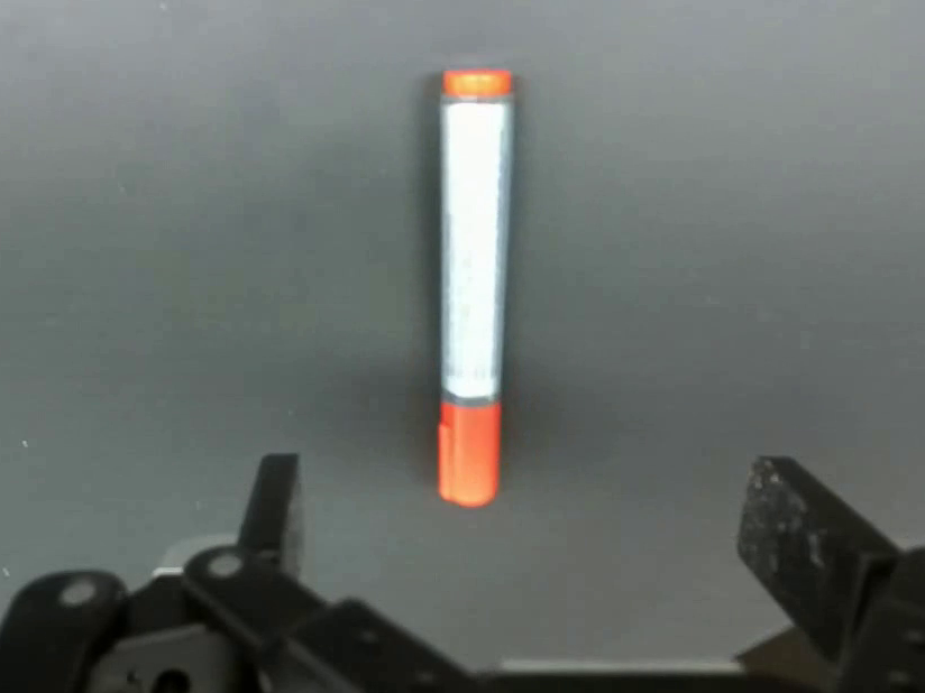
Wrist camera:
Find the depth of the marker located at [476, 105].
Around 0.206 m.
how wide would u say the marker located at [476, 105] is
Around 0.017 m.
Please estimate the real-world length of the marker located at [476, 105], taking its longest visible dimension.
Around 0.128 m.
